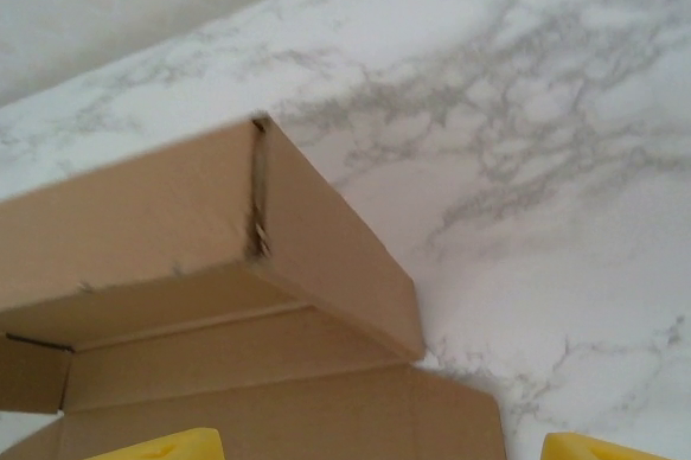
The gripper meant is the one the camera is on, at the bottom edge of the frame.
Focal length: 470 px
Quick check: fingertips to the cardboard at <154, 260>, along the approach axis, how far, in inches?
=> 2.2 inches
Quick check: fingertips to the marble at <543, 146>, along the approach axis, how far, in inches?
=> 8.7 inches
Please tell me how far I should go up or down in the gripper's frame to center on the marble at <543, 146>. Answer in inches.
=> Up: 1.0 inches
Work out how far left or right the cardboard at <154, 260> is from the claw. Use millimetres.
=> Left: 67 millimetres
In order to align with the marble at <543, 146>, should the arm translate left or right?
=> Right
